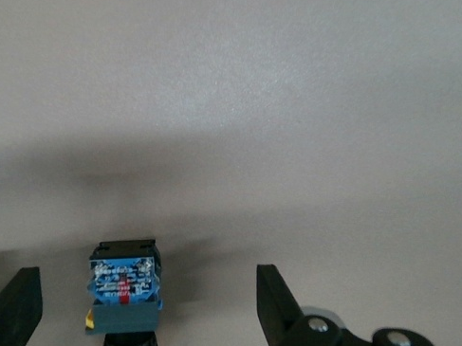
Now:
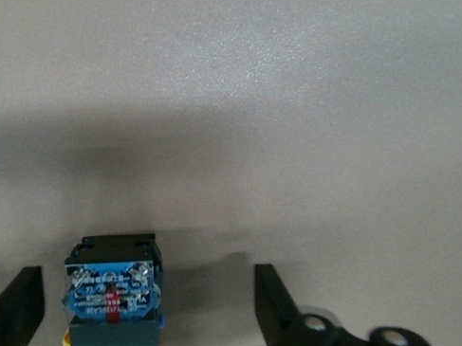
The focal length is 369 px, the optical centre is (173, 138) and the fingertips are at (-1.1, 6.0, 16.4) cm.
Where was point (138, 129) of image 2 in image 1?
[145, 157]
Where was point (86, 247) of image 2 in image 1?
[104, 249]
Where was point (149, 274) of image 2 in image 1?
[151, 268]
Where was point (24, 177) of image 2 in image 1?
[55, 196]
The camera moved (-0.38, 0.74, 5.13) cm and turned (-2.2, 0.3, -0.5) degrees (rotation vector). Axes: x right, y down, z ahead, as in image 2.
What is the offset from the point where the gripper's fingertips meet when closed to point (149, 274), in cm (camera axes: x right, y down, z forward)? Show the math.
In image 1: (151, 268)
Lens distortion: small
Corrected for the turn = (151, 268) rotated by (2.2, -0.3, 0.5) degrees = (148, 252)
Disparity in y = 252 - 274 = -22 px
Pixels from centre = 252 - 138 = 114 px
Depth = (focal length · move down - pixels from centre · move ahead) / disparity = (369 · 0.74 - 114 · 5.13) / (-22) = (273.06 - 584.82) / (-22) = -311.76 / (-22) = 14.2 cm
Right of the camera = (x - centre x) · depth / focal length = (149 - 173) · 14.2 / 369 = -0.9 cm
Down from the camera = (y - centre y) · depth / focal length = (274 - 138) · 14.2 / 369 = 5.2 cm
Offset = (right, down, depth) - fingertips = (-0.9, 5.2, 14.2) - (-1.1, 6.0, 16.4) = (0.2, -0.8, -2.2) cm
Between the fingers? yes
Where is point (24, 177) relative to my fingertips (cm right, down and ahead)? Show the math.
In image 1: (55, 196)
Lens distortion: small
Corrected for the turn = (55, 196) rotated by (2.2, -0.3, 0.5) degrees = (53, 181)
Disparity in x = 53 - 24 = 29 px
Pixels from centre = 53 - 173 = -120 px
Depth = (focal length · move right - pixels from centre · move ahead) / disparity = (369 · (-0.38) - (-120) · 5.13) / 29 = (-140.22 - (-615.6)) / 29 = 475.38 / 29 = 16.4 cm
Right of the camera = (x - centre x) · depth / focal length = (24 - 173) · 16.4 / 369 = -6.6 cm
Down from the camera = (y - centre y) · depth / focal length = (177 - 138) · 16.4 / 369 = 1.7 cm
Offset = (right, down, depth) - fingertips = (-6.6, 1.7, 16.4) - (-1.1, 6.0, 16.4) = (-5.5, -4.3, 0.0) cm
Between the fingers? no
